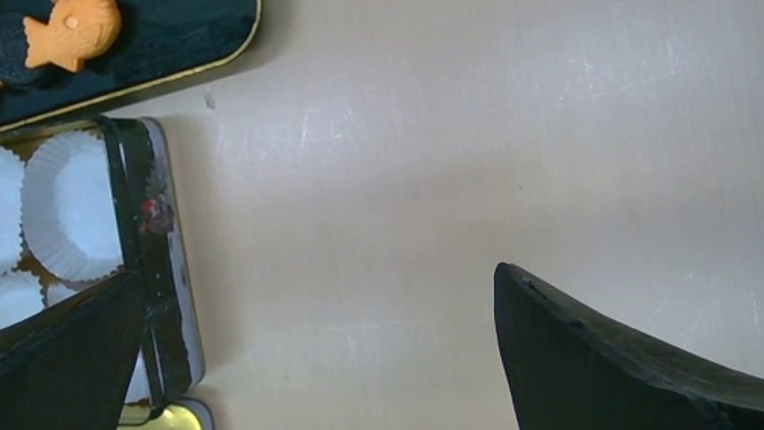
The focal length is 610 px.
To set a sponge in the opposite half of the image from the paper cup at pixel x=69, y=211, should the robot put it in the left or right half?
A: left
B: right
B: right
Suppose a sheet of paper hides the photo's left half. Would most of the paper cup at pixel x=69, y=211 be hidden?
A: no
B: yes
B: yes
